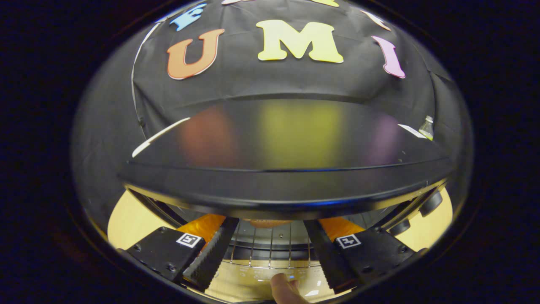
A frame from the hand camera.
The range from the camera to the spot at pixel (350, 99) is 45.1 centimetres.
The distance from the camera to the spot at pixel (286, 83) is 45.9 centimetres.
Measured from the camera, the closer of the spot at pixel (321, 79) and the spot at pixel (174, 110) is the spot at pixel (321, 79).
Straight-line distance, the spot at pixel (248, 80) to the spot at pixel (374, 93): 54.1 centimetres.
